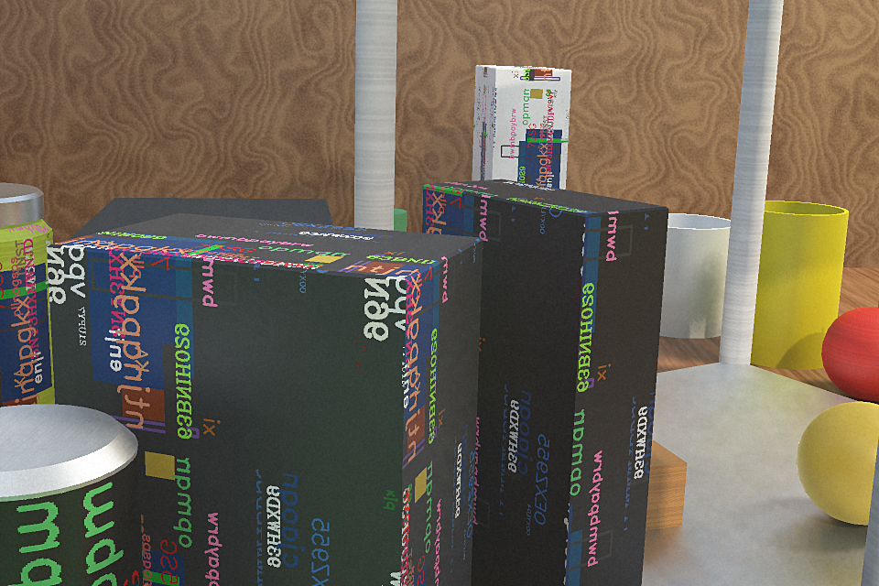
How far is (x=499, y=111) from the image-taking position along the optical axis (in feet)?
2.84

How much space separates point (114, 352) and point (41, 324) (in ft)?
0.92

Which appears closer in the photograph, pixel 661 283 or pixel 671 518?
pixel 661 283

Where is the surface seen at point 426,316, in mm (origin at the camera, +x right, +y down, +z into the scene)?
(-3, 6, 270)

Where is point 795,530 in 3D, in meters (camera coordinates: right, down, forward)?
(0.164, 0.109, 0.500)

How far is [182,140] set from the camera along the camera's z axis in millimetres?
1166

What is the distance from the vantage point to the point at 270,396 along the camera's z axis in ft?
0.89

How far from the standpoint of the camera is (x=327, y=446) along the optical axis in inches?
10.61

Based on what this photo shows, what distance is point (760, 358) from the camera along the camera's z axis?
0.81m

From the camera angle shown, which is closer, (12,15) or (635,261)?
(635,261)

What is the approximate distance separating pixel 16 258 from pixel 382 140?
0.638 feet

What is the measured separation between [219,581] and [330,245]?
0.309ft

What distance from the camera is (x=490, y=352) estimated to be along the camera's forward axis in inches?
15.58

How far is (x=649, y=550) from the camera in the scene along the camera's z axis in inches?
18.71

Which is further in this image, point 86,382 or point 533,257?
point 533,257

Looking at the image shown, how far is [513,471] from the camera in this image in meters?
0.39

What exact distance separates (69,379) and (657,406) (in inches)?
17.71

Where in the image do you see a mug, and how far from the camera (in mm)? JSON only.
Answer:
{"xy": [797, 283], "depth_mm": 786}
